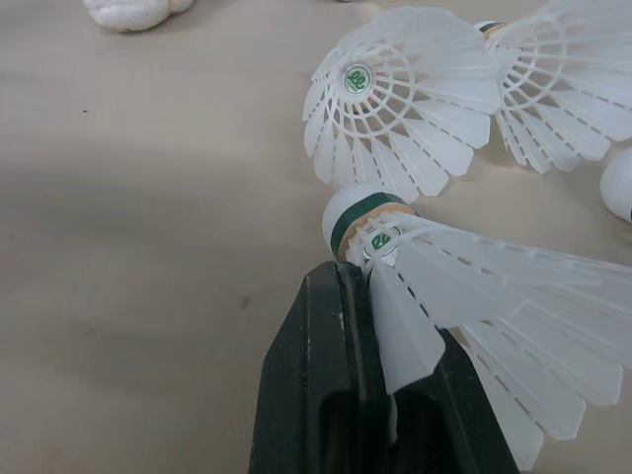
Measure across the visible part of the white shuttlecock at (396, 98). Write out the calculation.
True span ~ 7.3 cm
Opposite edges: (312, 80), (490, 119)
Span in the image = sqrt((490 - 312)**2 + (119 - 80)**2) = 182 px
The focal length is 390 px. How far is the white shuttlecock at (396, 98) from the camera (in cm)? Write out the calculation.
Distance = focal length * true span / span in the image = 390 * 7.3 / 182 = 15.6 cm
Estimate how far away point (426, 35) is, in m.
0.14
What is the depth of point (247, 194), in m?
0.16
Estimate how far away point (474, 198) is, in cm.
17.0
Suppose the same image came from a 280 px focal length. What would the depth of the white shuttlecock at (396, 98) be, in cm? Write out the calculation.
Distance = focal length * true span / span in the image = 280 * 7.3 / 182 = 11.2 cm
